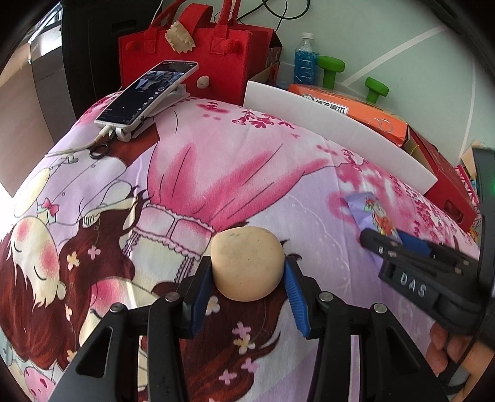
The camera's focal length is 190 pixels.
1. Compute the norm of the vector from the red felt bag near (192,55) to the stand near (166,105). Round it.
approximately 0.13 m
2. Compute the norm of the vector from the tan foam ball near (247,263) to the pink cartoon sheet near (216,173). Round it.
approximately 0.09 m
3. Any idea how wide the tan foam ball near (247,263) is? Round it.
approximately 0.04 m
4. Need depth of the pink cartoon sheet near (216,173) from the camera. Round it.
approximately 0.17 m
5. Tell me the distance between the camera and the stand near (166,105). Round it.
approximately 0.22 m
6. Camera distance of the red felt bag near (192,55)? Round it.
approximately 0.24 m
